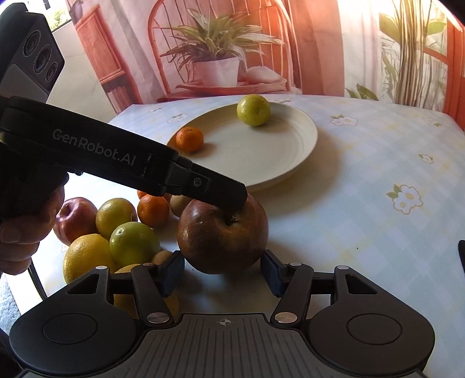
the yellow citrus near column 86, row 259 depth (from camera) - 15.6 centimeters
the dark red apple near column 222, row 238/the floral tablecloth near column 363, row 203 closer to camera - The dark red apple
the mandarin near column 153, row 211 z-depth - 20.5 centimeters
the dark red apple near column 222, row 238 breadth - 5.4 centimeters
